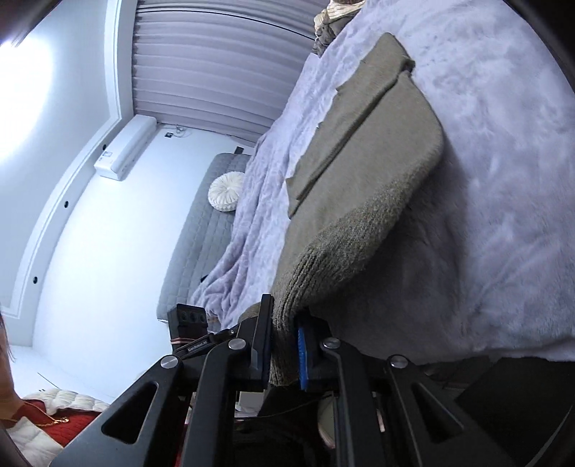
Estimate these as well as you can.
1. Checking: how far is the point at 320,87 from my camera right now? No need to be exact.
0.6 meters, roughly.
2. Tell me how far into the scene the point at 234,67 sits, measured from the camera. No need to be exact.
Around 1.5 meters.
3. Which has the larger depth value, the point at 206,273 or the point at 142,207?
I'd go with the point at 142,207.
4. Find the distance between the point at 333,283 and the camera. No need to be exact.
It's roughly 0.1 meters from the lens.
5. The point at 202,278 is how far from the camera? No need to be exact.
It's roughly 1.4 meters from the lens.
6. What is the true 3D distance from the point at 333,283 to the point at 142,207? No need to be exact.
About 2.1 meters, straight-line.
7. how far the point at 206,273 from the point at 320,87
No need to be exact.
It comes to 1.3 meters.
